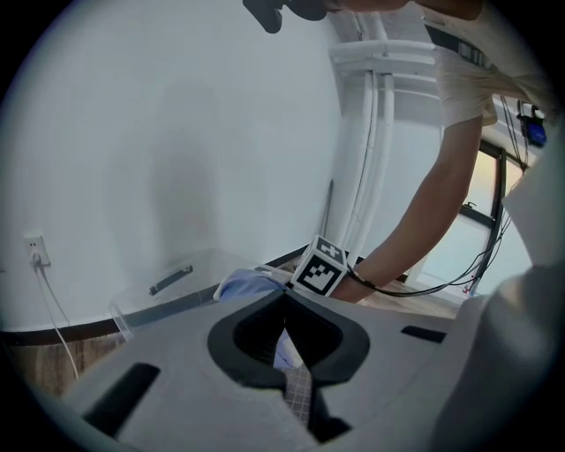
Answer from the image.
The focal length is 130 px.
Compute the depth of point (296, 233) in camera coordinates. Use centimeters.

It's roughly 105.1cm from the lens.

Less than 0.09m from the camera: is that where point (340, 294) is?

no

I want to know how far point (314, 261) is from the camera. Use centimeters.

About 18.8cm.

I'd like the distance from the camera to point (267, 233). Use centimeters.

Maybe 79.8cm.

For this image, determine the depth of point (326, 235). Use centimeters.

I'd estimate 144.7cm.

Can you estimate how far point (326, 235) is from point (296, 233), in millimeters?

Approximately 548mm.

